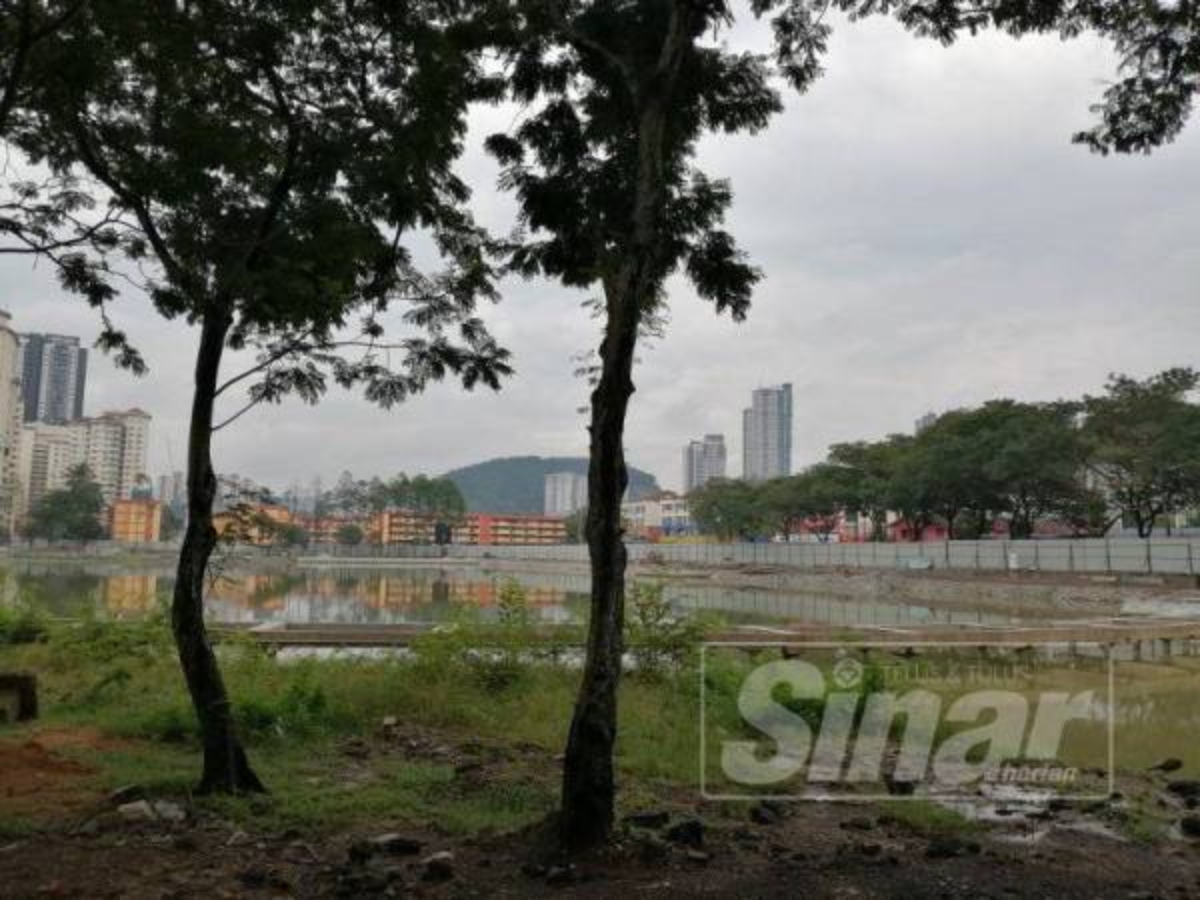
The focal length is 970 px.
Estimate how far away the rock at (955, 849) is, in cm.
465.6
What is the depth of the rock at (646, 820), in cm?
487.3
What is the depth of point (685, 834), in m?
4.598
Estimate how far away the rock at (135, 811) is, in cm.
491.8
